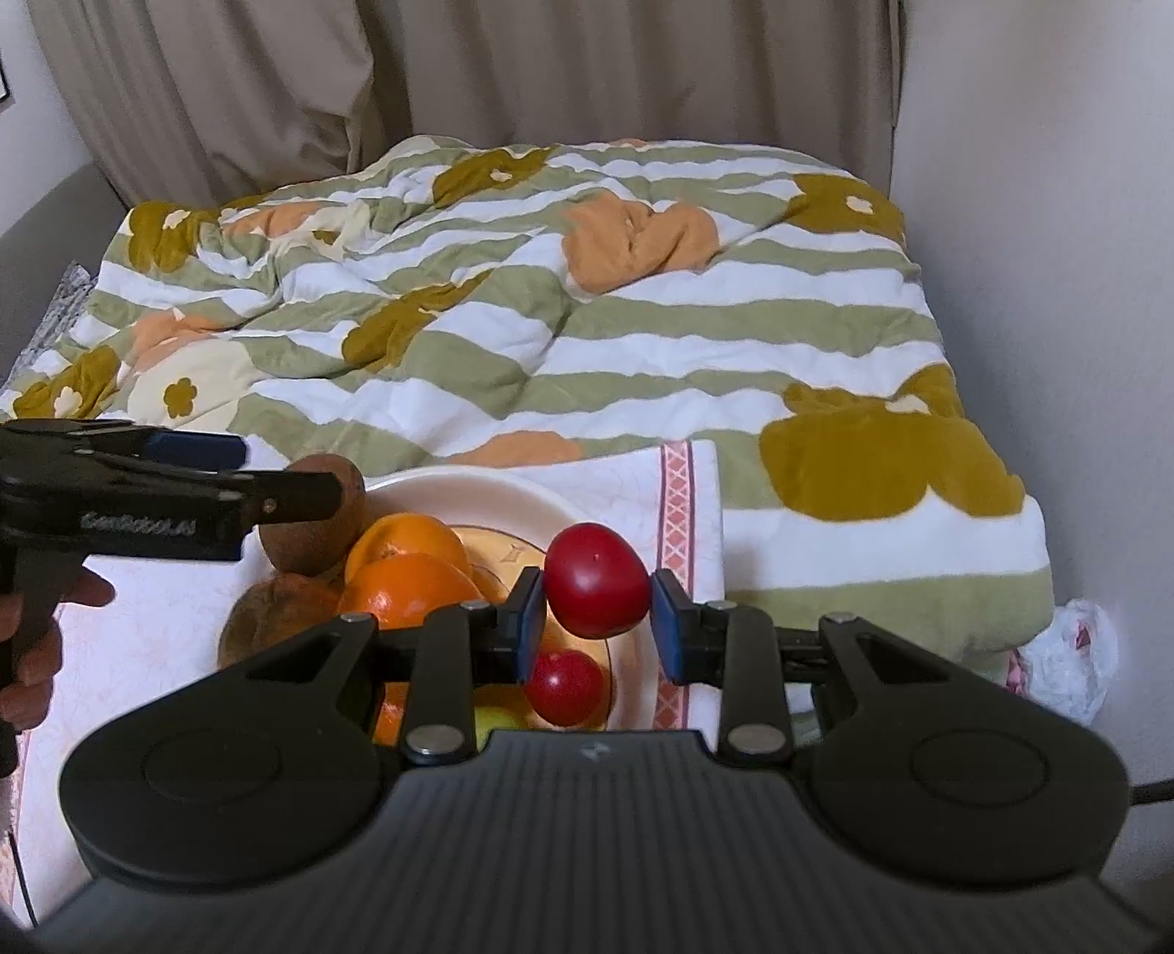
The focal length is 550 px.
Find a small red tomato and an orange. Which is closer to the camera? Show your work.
Small red tomato: pixel (596, 581), depth ≈ 13.6 cm
Orange: pixel (393, 534), depth ≈ 22.3 cm
Depths: 13.6 < 22.3
Closer to the camera: small red tomato
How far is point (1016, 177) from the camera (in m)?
0.512
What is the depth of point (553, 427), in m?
0.554
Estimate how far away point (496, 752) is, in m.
0.055
